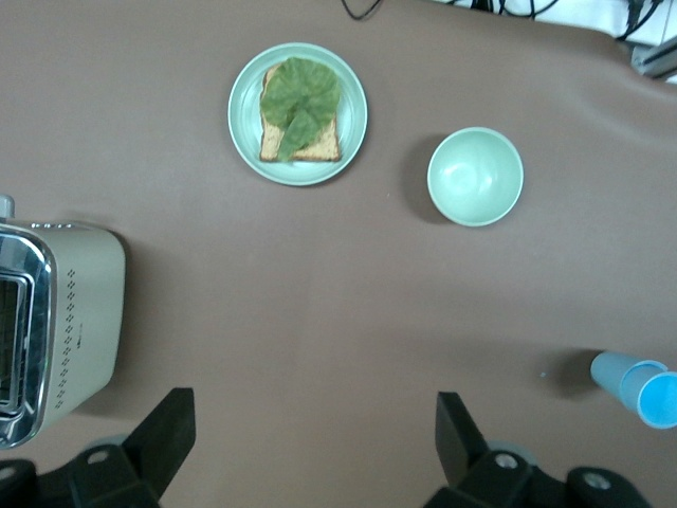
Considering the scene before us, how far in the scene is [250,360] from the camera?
2.074 ft

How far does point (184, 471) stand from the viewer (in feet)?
2.109

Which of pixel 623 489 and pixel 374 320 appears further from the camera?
pixel 374 320

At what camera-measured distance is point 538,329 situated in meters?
0.643

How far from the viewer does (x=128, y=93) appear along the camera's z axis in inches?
23.48

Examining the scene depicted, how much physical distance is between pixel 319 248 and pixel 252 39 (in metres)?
0.321

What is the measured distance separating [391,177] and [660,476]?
0.657 m

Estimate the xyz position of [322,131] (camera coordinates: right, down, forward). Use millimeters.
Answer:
(-28, -181, 585)

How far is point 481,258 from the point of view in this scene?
24.87 inches

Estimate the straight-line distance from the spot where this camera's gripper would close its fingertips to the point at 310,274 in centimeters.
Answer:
46.4

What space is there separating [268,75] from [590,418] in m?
0.730

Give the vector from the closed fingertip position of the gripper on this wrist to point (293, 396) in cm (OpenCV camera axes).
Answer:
(-6.5, 15.3, 47.4)

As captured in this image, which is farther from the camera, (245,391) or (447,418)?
(245,391)

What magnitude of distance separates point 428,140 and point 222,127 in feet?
1.010

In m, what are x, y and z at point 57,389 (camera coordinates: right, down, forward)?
(-0.331, 0.153, 0.473)

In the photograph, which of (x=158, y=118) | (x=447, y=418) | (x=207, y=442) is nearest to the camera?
(x=447, y=418)

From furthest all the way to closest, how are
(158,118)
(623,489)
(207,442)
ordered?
1. (207,442)
2. (158,118)
3. (623,489)

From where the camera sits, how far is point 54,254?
0.448 m

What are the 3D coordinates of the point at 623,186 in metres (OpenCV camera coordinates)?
(0.437, -0.111, 0.630)

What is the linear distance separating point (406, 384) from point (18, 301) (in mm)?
518

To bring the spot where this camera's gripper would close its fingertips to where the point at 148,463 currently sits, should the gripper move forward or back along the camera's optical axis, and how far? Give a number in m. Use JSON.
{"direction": "back", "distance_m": 0.048}

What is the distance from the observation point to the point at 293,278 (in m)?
0.625

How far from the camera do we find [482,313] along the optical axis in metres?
0.638

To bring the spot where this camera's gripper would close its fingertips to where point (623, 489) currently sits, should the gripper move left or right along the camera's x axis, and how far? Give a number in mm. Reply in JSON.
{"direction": "right", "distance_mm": 75}

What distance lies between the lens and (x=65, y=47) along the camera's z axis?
1.930 feet

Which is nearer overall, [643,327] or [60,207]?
[60,207]

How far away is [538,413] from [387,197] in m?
0.422
